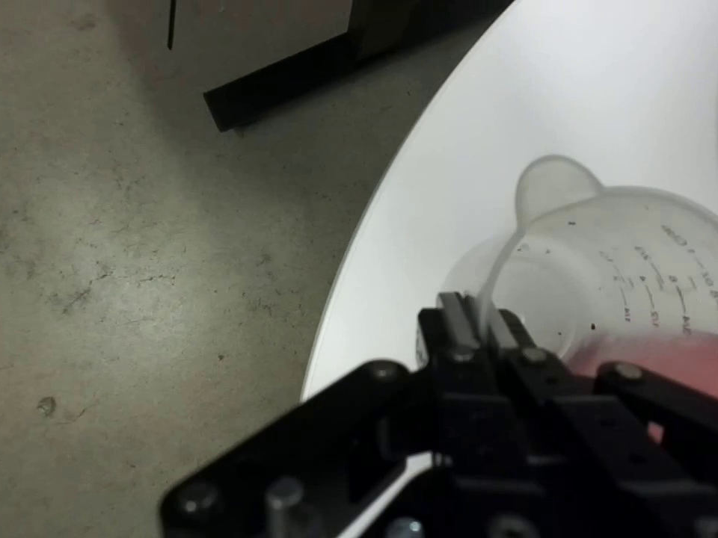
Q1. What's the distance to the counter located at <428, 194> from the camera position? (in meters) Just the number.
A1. 0.301

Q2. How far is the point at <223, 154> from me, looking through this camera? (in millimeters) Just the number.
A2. 1038

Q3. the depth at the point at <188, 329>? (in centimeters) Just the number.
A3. 103.9

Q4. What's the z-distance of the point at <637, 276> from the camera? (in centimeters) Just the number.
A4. 19.4

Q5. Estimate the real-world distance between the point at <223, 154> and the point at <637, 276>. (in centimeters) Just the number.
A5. 94.1

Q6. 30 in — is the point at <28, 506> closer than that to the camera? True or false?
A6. False.

